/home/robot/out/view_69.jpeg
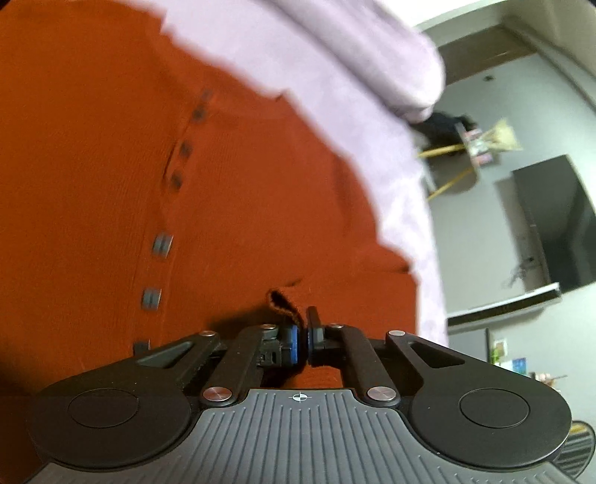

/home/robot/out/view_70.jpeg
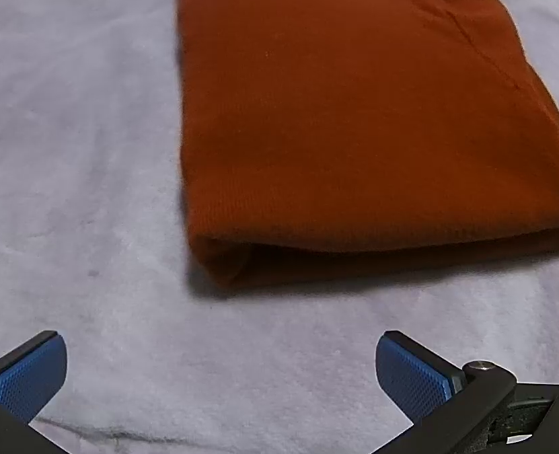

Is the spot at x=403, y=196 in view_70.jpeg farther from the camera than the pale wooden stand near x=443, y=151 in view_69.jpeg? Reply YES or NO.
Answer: NO
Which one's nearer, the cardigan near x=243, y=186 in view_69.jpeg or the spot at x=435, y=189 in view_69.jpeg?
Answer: the cardigan near x=243, y=186 in view_69.jpeg
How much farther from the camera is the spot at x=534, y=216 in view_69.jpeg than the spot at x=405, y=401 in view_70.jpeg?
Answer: 3.9 feet
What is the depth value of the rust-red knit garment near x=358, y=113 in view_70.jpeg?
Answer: around 0.8 feet
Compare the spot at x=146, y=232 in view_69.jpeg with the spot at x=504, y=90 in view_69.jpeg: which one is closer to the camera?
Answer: the spot at x=146, y=232 in view_69.jpeg
